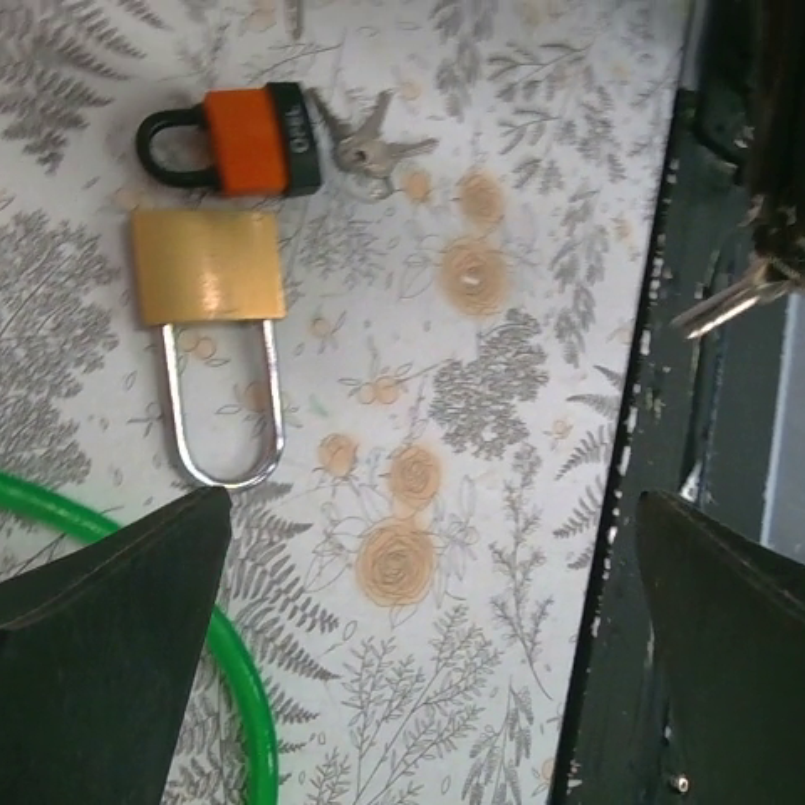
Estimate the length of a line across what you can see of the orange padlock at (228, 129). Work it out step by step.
Physical size: about 4.3 cm
Opposite edges: (228, 91), (228, 195)
Apparent size = 195 - 91 = 104 px
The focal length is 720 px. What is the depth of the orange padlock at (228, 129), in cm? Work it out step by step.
Distance = focal length * physical size / apparent size = 720 * 4.3 / 104 = 29.8 cm
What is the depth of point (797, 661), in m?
0.082
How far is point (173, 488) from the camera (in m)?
0.288
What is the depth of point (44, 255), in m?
0.272
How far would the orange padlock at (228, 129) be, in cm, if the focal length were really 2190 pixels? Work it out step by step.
Distance = focal length * physical size / apparent size = 2190 * 4.3 / 104 = 90.5 cm
